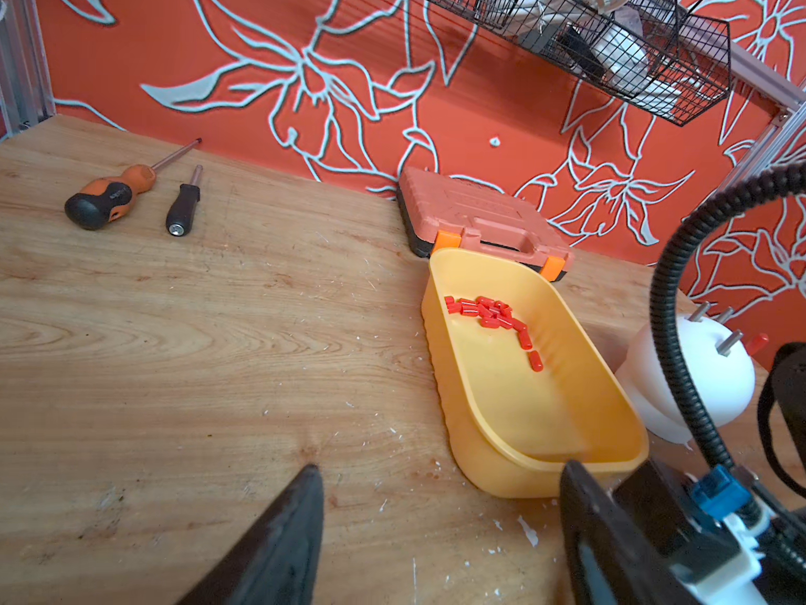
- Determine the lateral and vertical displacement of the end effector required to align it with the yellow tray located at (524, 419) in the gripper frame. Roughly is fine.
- Right 8 cm, then down 17 cm.
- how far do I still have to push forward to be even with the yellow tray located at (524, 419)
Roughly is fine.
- 18 cm.
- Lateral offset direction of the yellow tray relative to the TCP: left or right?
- Right.
